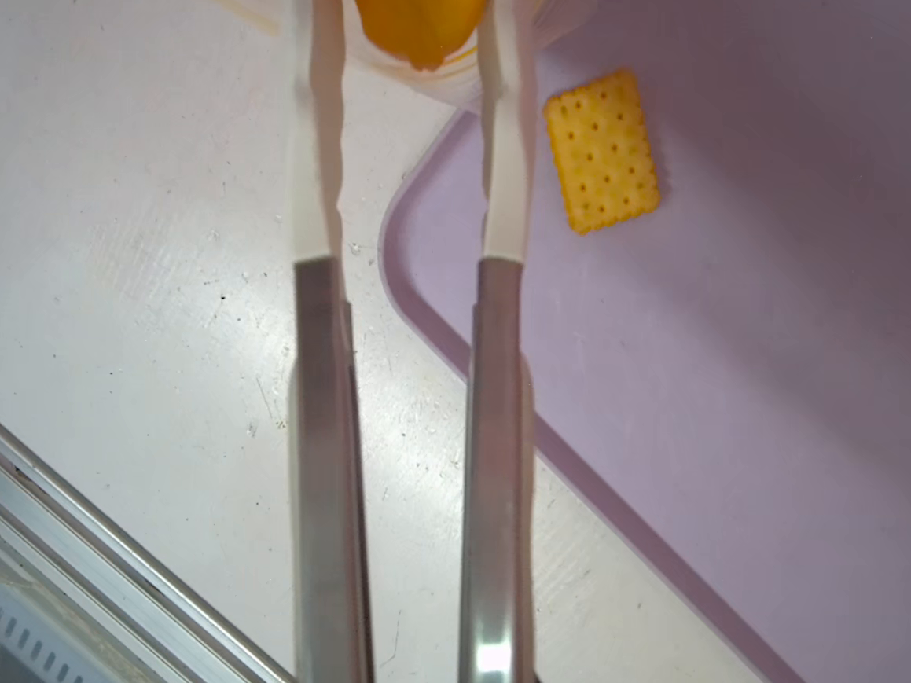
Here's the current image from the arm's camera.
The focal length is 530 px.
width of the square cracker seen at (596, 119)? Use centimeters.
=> Looks like 3.4 centimeters.
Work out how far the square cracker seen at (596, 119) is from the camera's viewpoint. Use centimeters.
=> About 19.4 centimeters from the camera.
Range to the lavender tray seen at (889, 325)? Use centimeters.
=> 19.6 centimeters from the camera.
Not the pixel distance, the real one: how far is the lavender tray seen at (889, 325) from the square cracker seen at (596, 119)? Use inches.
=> About 5.1 inches, straight-line.
